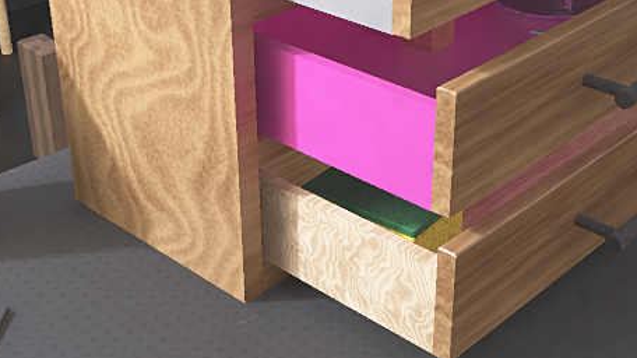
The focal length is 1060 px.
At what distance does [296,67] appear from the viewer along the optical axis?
1.986ft

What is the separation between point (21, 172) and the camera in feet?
2.73

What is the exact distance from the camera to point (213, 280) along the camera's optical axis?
2.307 ft

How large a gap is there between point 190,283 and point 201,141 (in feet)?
0.35

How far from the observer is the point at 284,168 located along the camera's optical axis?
0.74 metres

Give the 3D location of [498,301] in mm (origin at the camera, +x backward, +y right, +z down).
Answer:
(-626, 104, 71)

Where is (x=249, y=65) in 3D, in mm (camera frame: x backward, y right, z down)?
(-611, -40, -66)

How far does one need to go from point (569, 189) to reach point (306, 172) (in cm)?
19.9

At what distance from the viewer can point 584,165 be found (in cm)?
65.2

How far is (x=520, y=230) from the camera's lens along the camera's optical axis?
616 millimetres

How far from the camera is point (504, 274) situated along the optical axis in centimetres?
62.1

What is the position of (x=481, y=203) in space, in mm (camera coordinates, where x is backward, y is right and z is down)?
(-752, 114, 17)

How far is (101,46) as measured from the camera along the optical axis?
692mm

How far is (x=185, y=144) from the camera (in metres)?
0.67
